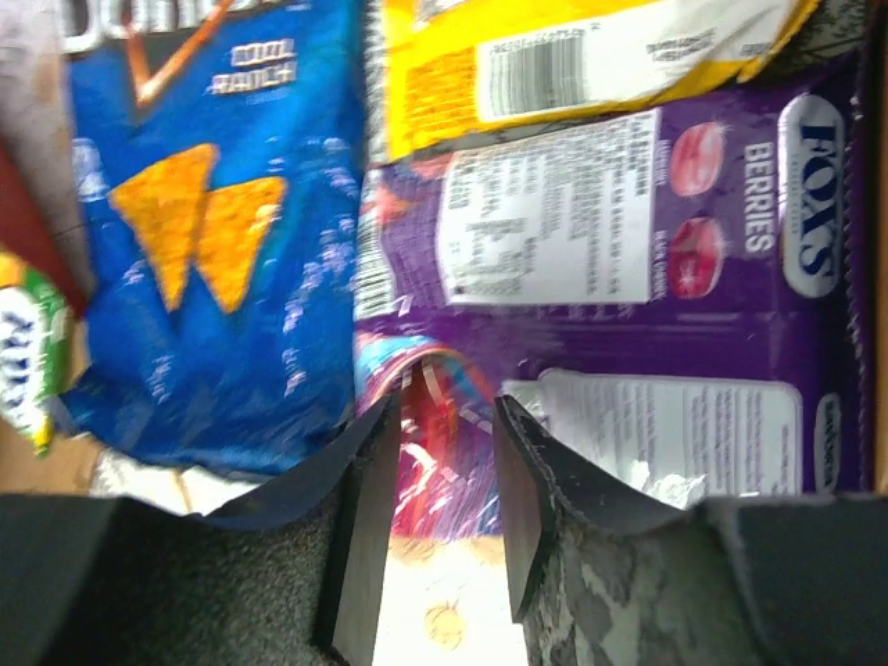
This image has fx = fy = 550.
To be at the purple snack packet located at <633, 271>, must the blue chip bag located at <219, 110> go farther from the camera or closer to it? closer
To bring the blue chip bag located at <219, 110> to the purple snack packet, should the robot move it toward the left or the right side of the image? right
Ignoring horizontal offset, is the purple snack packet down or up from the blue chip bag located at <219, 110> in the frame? down
